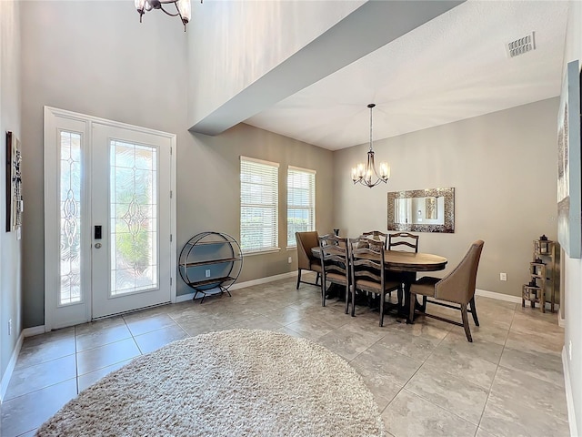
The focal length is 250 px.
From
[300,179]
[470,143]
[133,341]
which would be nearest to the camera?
[133,341]

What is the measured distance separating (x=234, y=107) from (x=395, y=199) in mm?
3596

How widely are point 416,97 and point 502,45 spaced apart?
1.13 meters

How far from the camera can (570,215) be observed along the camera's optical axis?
126 cm

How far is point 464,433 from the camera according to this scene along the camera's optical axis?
1487 mm

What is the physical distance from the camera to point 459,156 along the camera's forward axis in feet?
14.1

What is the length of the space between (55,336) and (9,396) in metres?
1.03

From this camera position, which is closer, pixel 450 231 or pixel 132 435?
pixel 132 435

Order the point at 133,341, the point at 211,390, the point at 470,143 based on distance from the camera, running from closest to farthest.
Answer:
the point at 211,390 < the point at 133,341 < the point at 470,143

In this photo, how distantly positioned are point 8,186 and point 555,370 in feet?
15.5

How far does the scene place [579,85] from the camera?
1174mm

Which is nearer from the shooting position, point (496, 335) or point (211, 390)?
point (211, 390)

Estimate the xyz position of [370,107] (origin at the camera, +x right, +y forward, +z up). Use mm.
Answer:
(1243, 3875, 1725)

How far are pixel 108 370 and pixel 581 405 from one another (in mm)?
3098

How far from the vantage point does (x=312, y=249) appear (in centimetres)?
402

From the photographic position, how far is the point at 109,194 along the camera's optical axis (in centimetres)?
315

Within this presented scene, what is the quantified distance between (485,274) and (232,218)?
4356 millimetres

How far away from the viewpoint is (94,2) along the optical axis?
3.04 metres

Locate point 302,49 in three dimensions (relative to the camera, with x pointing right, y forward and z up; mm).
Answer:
(93, 2037, 1385)

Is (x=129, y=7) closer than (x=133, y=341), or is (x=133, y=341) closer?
(x=133, y=341)

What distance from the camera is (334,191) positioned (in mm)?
6312

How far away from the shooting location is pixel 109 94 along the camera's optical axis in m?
3.17

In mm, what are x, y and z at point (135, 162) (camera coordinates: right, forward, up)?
(-2119, 3371, 760)
